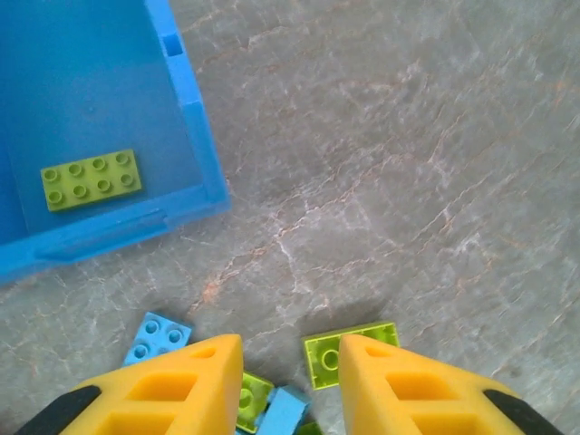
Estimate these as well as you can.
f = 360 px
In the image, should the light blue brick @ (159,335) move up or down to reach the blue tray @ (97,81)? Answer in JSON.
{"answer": "up"}

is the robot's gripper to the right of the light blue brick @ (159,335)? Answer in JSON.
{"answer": true}

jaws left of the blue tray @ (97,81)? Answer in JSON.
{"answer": false}

